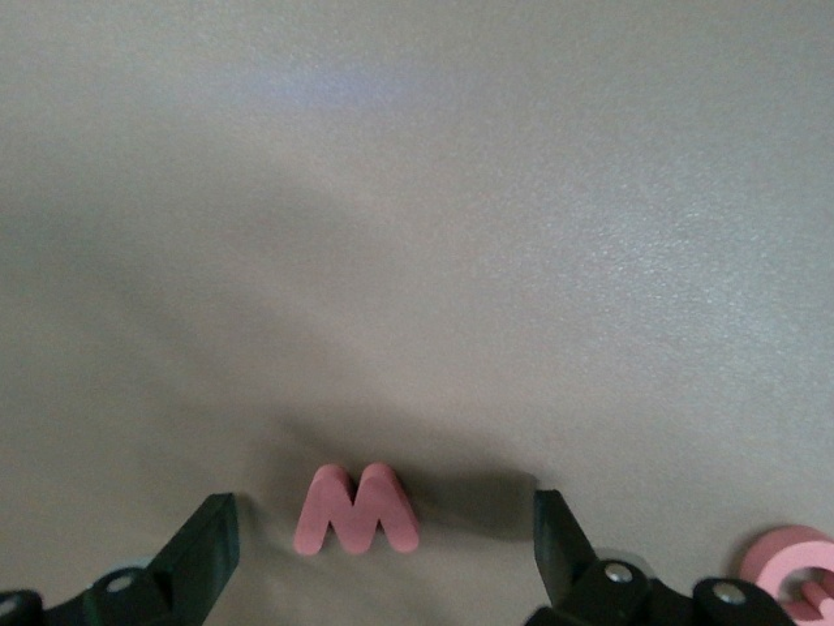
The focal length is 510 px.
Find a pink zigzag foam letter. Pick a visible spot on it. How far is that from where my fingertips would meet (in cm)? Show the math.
Where the fingertips would meet: pixel (386, 498), depth ~ 16.4 cm
Pink zigzag foam letter: pixel (381, 502), depth ~ 14.4 cm
Forward = object depth - fingertip depth = 14.4 - 16.4 = -2.0 cm
Right of the fingertips ~ 0.0 cm
Down from the fingertips ~ -0.6 cm
Straight-line distance = sqrt(forward**2 + right**2 + down**2) = sqrt((-2.0)**2 + 0.0**2 + (-0.6)**2) = 2.1 cm
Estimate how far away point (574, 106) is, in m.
0.14
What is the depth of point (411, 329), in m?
0.14
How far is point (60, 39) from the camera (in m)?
0.14
